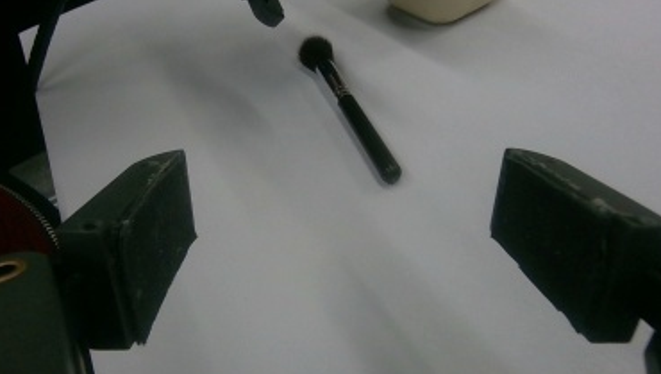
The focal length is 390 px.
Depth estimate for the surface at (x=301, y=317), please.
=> 0.174 m
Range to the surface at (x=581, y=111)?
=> 0.227 m
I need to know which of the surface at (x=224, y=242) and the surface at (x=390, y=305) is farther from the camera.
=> the surface at (x=224, y=242)
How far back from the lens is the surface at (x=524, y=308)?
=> 0.161 m
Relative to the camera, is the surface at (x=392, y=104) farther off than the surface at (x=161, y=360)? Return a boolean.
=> true
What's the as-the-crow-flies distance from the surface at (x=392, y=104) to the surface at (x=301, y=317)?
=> 0.151 m
